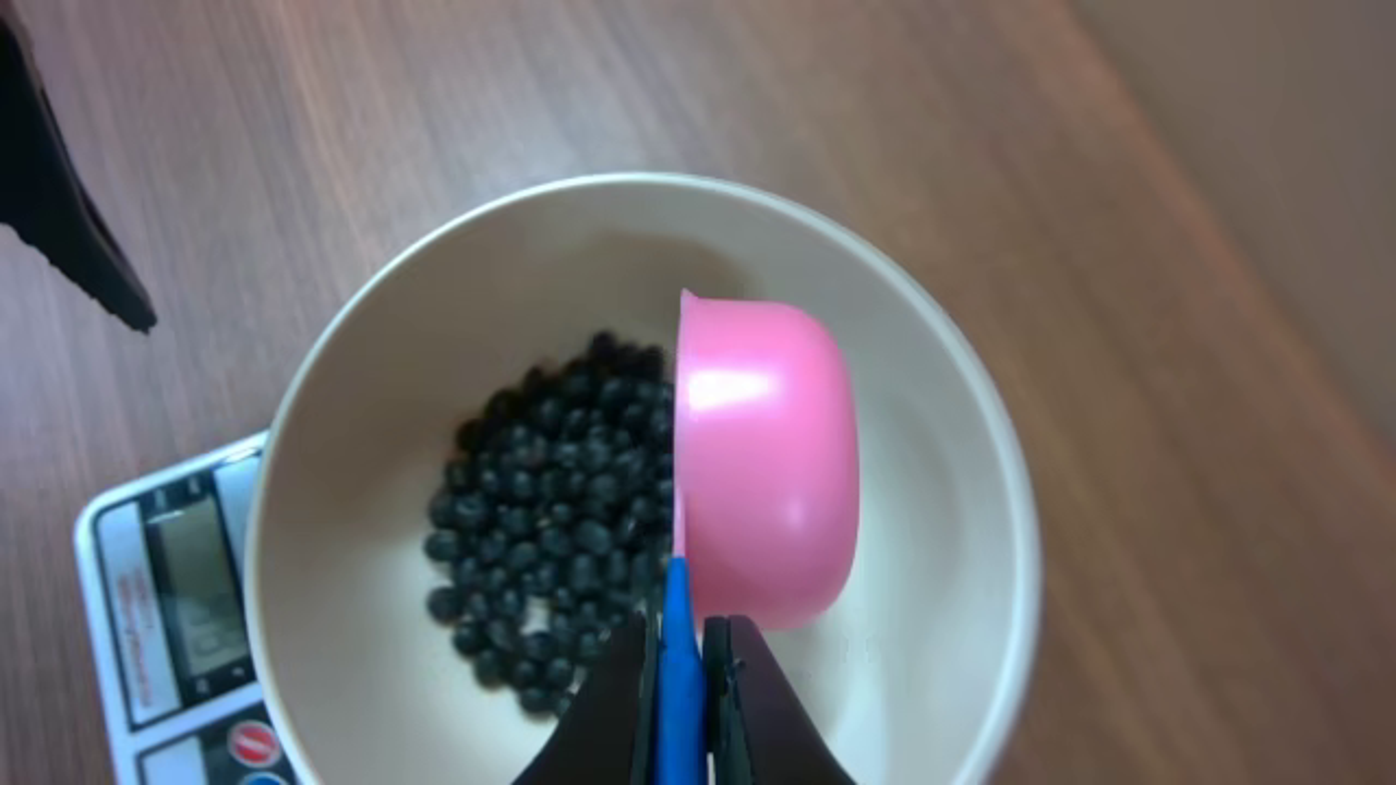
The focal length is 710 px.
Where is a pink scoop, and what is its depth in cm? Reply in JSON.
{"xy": [764, 417], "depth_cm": 12.7}
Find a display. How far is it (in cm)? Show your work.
Location: (190, 530)
Opposite edges: (187, 508), (219, 666)
Apparent size = √((219 - 187)² + (666 - 508)²) = 161 px
Actual size ≈ 4.9 cm
Depth = focal length · actual size / apparent size = 710 · 4.9 / 161 = 21.6 cm
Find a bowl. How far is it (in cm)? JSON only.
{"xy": [574, 258], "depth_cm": 19.2}
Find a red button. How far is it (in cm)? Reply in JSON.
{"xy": [254, 749], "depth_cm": 19.9}
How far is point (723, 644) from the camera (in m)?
0.084
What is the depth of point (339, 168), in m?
0.283
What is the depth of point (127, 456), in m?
0.238
